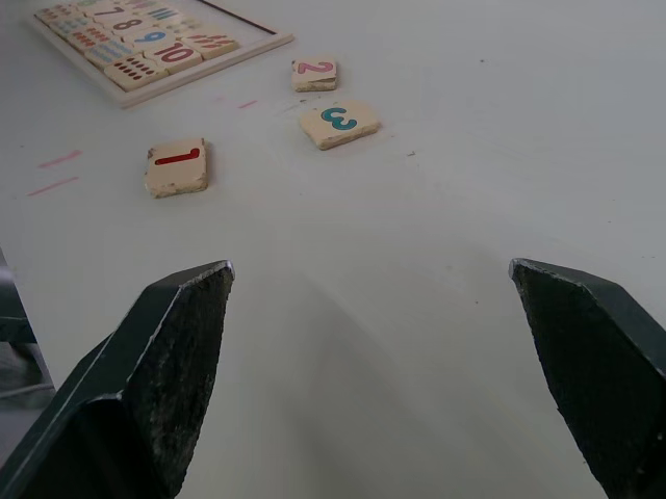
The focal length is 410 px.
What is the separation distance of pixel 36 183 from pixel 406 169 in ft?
0.569

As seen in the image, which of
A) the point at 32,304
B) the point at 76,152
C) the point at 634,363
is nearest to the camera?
the point at 634,363

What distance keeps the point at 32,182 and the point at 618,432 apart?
0.236 m

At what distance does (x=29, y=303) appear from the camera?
146 millimetres

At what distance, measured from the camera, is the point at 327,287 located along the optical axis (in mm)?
143

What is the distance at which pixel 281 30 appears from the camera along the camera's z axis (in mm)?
298

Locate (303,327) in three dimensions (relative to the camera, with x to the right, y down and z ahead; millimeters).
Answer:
(-9, 25, 132)

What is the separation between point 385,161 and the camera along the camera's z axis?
7.51 inches

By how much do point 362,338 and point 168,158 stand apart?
0.422ft

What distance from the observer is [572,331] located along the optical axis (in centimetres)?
7.6

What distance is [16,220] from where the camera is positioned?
0.576 ft

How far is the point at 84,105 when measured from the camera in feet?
0.785

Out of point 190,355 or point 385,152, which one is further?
point 385,152

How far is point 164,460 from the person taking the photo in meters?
0.063

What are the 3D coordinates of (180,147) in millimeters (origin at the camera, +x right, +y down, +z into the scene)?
(-73, -50, 198)

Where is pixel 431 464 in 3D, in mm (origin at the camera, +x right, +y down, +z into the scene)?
(25, 54, 103)

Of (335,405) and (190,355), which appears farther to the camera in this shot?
(335,405)

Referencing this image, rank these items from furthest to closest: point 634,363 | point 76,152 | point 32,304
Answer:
point 76,152
point 32,304
point 634,363

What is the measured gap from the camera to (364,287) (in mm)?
142

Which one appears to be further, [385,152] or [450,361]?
[385,152]

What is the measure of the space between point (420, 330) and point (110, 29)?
32.0 cm

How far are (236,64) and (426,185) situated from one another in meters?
0.165

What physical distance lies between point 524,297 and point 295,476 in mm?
71
